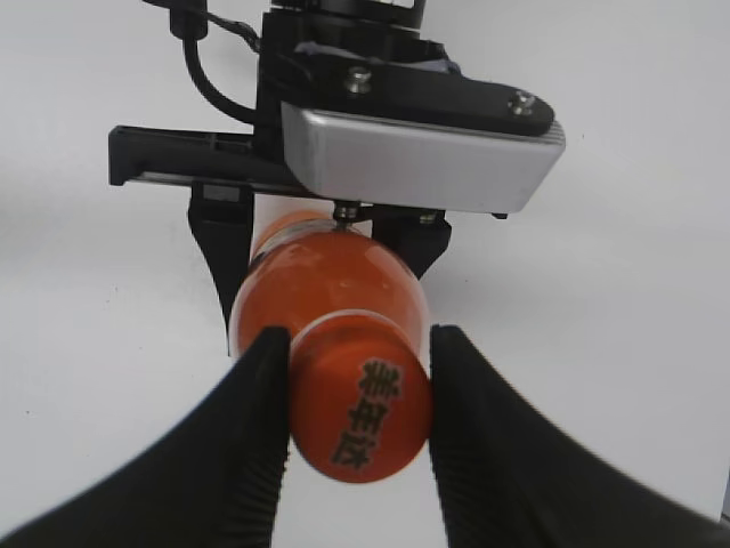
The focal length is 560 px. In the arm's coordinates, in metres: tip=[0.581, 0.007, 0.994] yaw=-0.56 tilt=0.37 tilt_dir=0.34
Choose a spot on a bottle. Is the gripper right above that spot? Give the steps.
Bottle: pixel (363, 359)
Where the gripper would land: (361, 370)
Offset right in the image: about -0.003 m
Offset up in the image: about 0.007 m
Image right, in the arm's axes = (cos(yaw), sin(yaw)) = (cos(-0.56), sin(-0.56)) = (0.847, -0.531)
Image up, in the arm's axes = (-sin(yaw), cos(yaw)) = (0.531, 0.847)
Move = offset right * image right + offset up * image up = -0.003 * (0.847, -0.531) + 0.007 * (0.531, 0.847) = (0.001, 0.008) m
Target = tip + move = (0.581, 0.007) + (0.001, 0.008) = (0.582, 0.015) m
Length of the move = sqrt(0.001^2 + 0.008^2) = 0.008 m
Lined up (within 0.02 m)? 0.008 < 0.02, so yes
